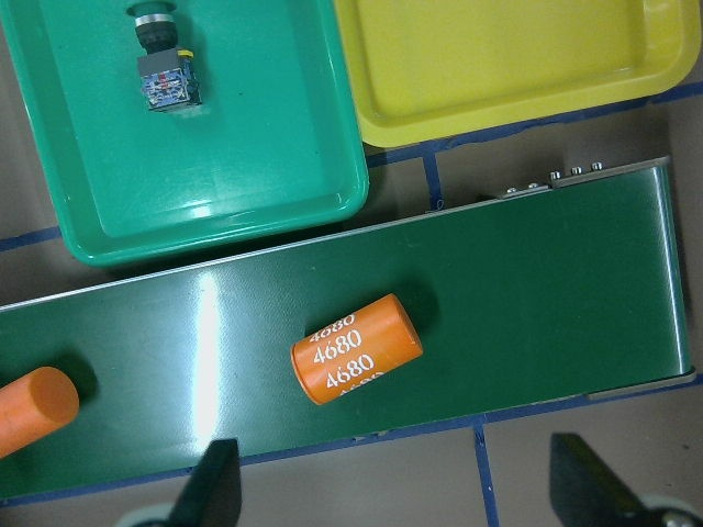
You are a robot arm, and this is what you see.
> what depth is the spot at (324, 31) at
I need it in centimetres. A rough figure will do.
37 centimetres.
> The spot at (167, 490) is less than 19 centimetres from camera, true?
No.
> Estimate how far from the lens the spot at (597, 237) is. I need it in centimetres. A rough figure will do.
35 centimetres.
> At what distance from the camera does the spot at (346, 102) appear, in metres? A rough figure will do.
0.37 metres.
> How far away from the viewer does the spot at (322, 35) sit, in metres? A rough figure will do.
0.37 metres.
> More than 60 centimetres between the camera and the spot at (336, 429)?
No.
